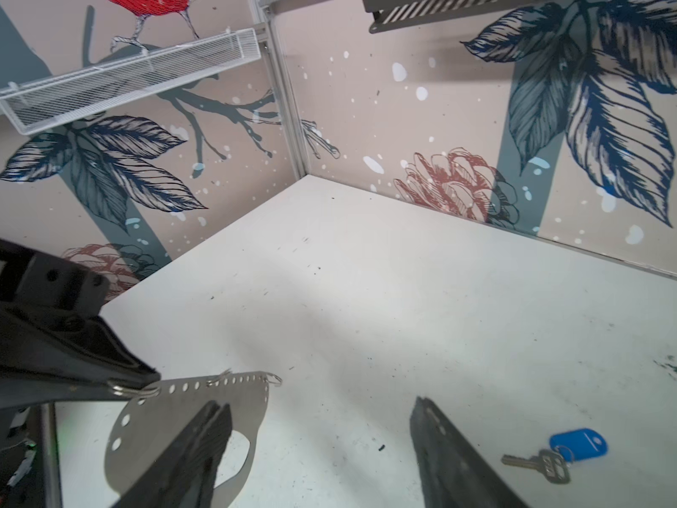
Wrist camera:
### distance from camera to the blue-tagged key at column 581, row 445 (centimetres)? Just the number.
27.4

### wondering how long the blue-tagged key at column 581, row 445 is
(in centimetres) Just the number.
4.9

